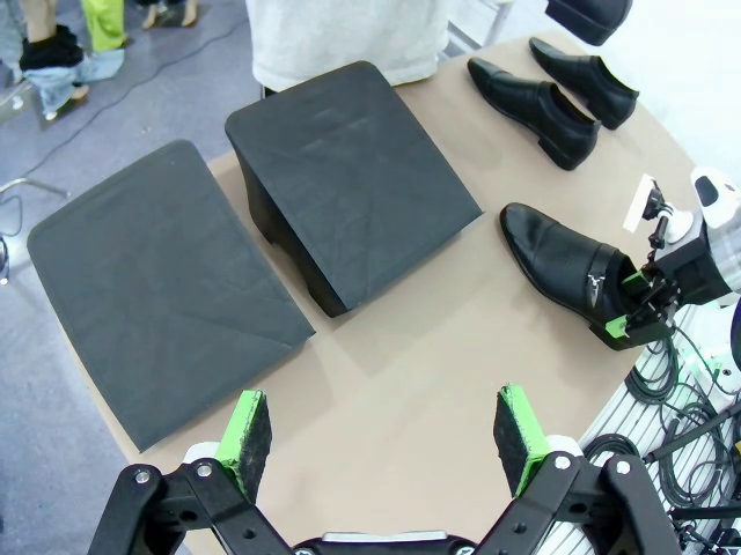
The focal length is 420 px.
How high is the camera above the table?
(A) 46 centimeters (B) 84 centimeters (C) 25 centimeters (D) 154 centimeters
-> A
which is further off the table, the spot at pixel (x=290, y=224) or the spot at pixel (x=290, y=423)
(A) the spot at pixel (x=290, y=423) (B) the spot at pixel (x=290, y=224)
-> B
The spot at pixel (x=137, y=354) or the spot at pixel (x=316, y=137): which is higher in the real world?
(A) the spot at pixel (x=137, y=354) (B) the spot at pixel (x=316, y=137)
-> B
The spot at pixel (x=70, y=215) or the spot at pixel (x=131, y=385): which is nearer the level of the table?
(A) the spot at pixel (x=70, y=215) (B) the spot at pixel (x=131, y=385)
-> B
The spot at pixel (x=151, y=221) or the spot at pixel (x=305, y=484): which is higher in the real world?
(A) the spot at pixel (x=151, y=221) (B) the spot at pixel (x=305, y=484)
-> A
